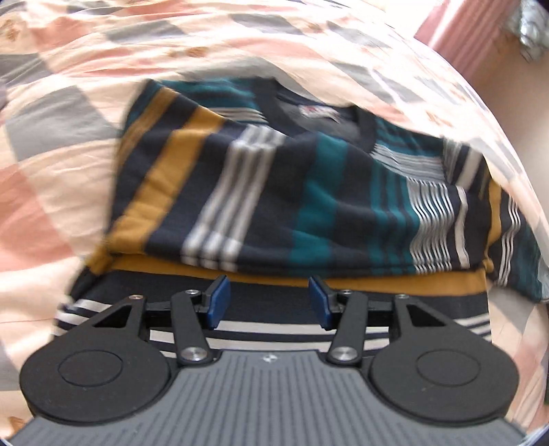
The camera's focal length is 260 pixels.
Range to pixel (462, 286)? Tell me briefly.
Maybe 225 millimetres.

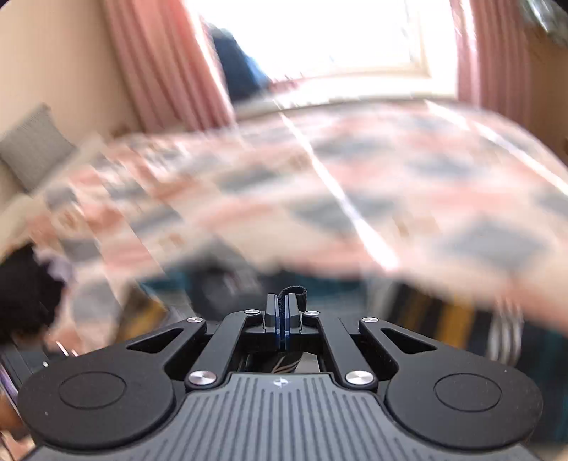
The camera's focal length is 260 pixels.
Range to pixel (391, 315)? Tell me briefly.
Maybe 248 millimetres.

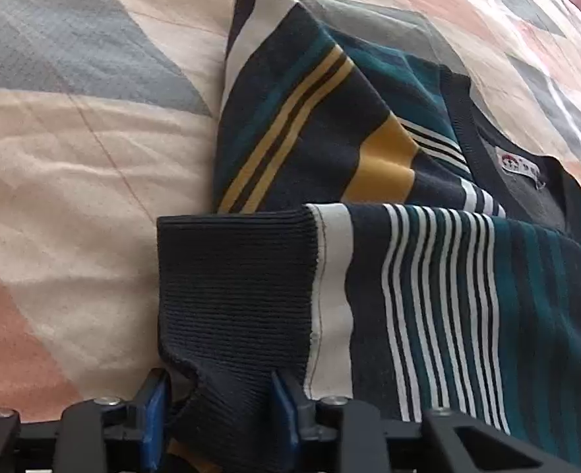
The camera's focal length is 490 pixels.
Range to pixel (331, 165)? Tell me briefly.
Maybe 212 millimetres.

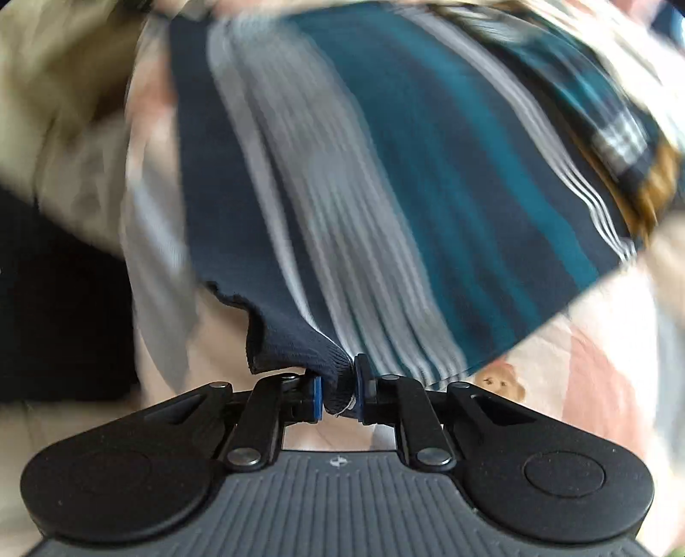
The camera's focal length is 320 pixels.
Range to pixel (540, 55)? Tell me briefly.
Maybe 276 millimetres.

